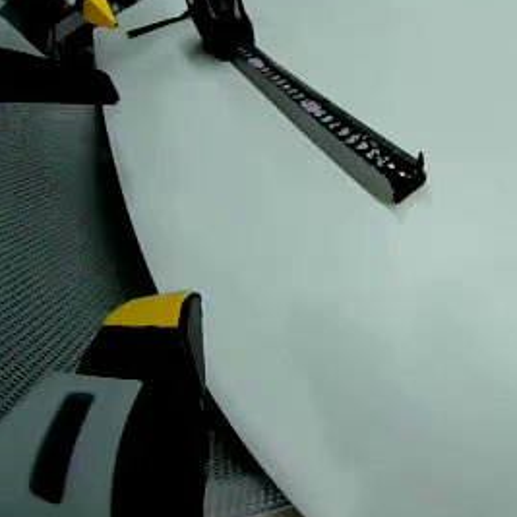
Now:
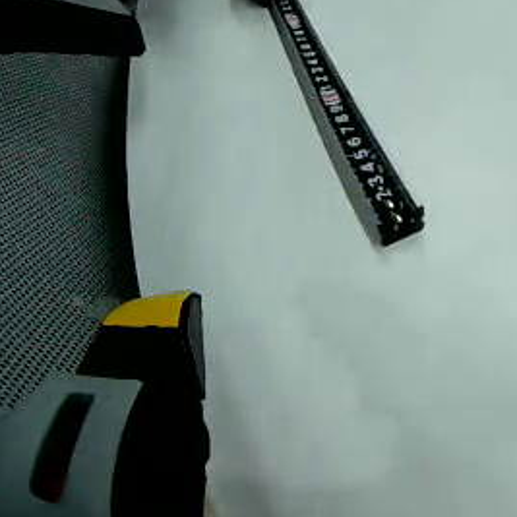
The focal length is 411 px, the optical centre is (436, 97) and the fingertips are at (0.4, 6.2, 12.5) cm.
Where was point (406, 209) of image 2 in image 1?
[407, 164]
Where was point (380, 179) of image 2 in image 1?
[376, 151]
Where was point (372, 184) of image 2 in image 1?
[371, 157]
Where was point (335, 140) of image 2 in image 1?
[328, 133]
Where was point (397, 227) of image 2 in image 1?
[404, 181]
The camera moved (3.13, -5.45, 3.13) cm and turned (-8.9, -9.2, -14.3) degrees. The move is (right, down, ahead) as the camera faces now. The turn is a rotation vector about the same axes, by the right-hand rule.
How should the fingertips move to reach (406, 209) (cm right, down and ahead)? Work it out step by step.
Match in image 1: (407, 164)
Lens distortion: small
Corrected for the turn = (407, 164) rotated by (8.9, 9.2, 14.3) degrees = (465, 99)
Shift in y = 99 - 209 = -110 px
Pixels from centre = 99 - 97 = 2 px
Depth = (focal length * move down - pixels from centre * move ahead) / shift = (411 * (-5.45) - 2 * 3.13) / (-110) = (-2239.95 - 6.26) / (-110) = -2246.21 / (-110) = 20.4 cm
Right of the camera ≈ -1.5 cm
Down from the camera ≈ 5.8 cm
From the fingertips = (right, down, depth) - fingertips = (-1.5, 5.8, 20.4) - (0.4, 6.2, 12.5) = (-1.9, -0.4, 7.9) cm
Is that point where the fingertips would close? no
